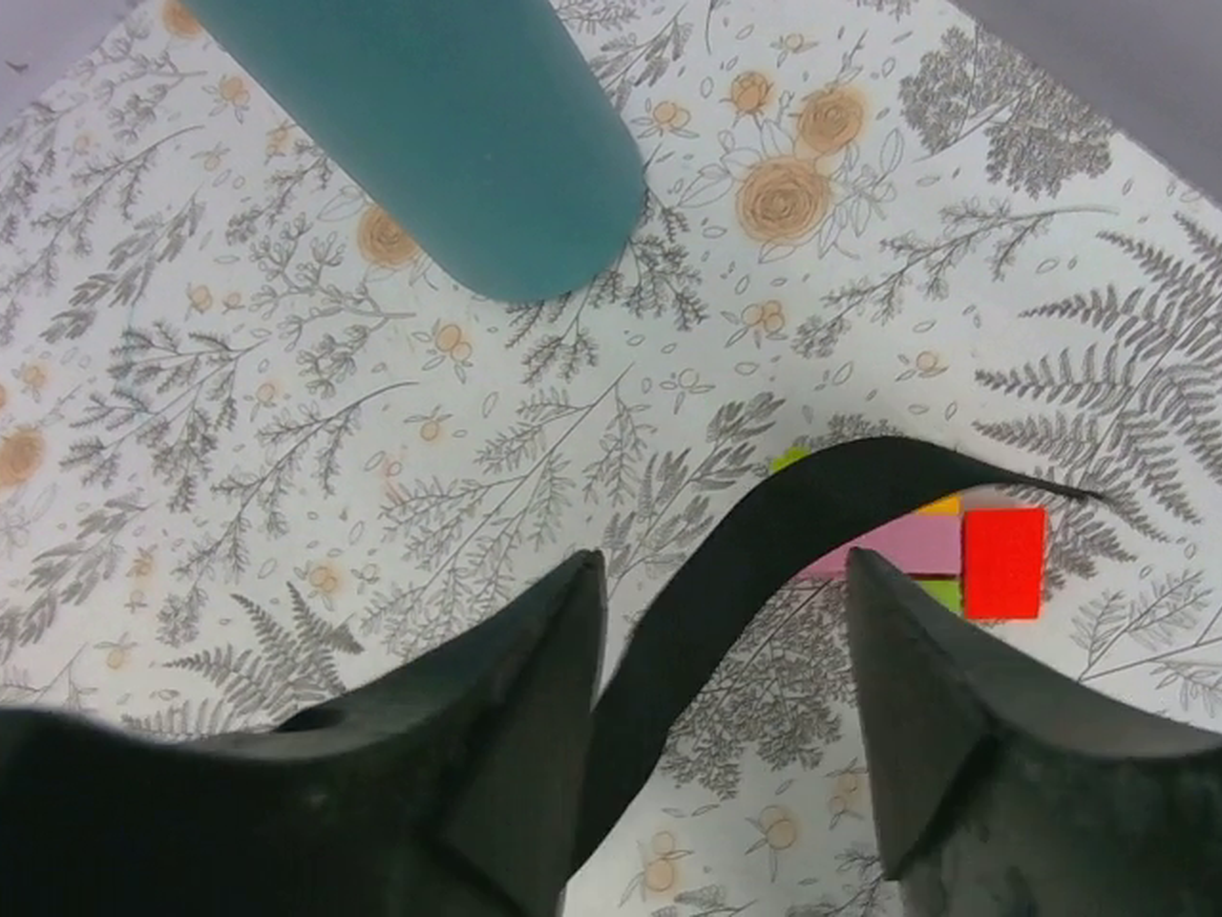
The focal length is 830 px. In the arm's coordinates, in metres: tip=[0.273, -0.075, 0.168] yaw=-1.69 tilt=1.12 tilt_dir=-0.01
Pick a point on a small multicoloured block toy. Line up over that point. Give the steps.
Small multicoloured block toy: at (970, 554)
Where the gripper would land: (826, 618)
Error right in the image ≈ 0.051 m
Error up in the image ≈ 0.018 m
Image right, in the arm's axes = (cos(yaw), sin(yaw)) = (cos(-1.69), sin(-1.69)) = (-0.119, -0.993)
Image up, in the arm's axes = (-sin(yaw), cos(yaw)) = (0.993, -0.119)
Move = error right * image right + error up * image up = 0.051 * (-0.119, -0.993) + 0.018 * (0.993, -0.119) = (0.012, -0.053) m
Target = tip + move = (0.273, -0.075) + (0.012, -0.053) = (0.285, -0.128) m
Length of the move = sqrt(0.012^2 + (-0.053)^2) = 0.054 m
Lined up already (within 0.02 m)? 0.054 >= 0.02, so no
